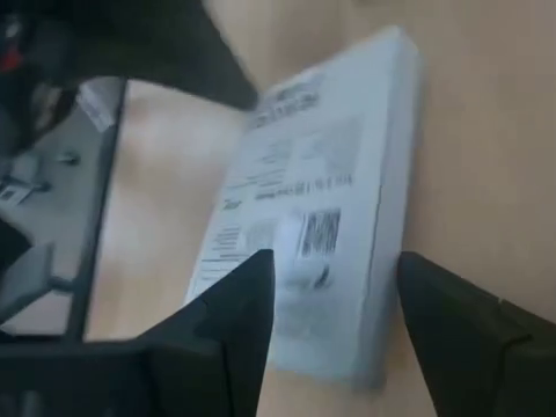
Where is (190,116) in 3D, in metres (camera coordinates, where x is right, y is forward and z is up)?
(-0.047, 0.210, 0.050)

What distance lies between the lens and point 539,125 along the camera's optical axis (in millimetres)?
83

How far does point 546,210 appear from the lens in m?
0.078

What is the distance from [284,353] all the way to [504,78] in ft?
0.308

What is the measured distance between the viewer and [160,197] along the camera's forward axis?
211 millimetres

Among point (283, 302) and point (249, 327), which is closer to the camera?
point (249, 327)

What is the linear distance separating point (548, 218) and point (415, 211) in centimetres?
3.2

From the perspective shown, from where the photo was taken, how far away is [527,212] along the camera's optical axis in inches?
3.17

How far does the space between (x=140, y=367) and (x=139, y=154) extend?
228 millimetres

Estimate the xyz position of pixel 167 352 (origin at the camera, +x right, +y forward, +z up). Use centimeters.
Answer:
(-1.0, 3.6, -1.4)

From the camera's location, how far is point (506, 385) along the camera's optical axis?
0.056m

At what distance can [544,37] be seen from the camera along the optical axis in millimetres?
87

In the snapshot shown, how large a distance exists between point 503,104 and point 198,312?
8.7cm

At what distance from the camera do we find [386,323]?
95 millimetres

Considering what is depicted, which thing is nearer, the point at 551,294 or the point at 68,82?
the point at 551,294

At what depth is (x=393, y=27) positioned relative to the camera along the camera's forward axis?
0.403 feet

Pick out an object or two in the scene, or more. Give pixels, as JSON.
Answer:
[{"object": "white box", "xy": [313, 220]}]

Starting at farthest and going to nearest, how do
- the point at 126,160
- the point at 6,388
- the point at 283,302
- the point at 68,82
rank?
1. the point at 126,160
2. the point at 68,82
3. the point at 283,302
4. the point at 6,388
